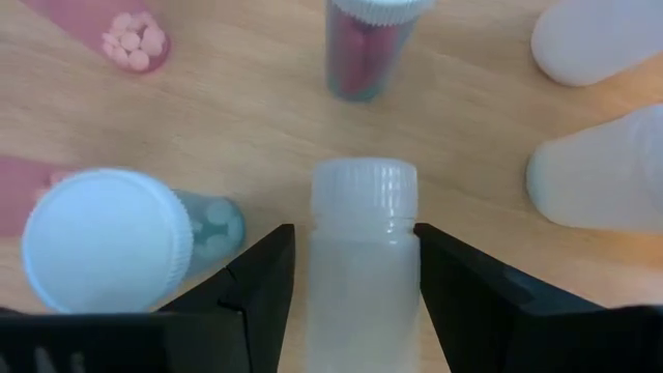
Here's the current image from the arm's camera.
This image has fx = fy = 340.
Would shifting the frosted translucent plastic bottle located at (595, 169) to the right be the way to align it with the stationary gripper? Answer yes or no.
No
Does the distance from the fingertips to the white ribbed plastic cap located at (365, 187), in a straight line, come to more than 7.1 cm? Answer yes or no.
No
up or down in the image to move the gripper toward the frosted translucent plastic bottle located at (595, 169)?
up
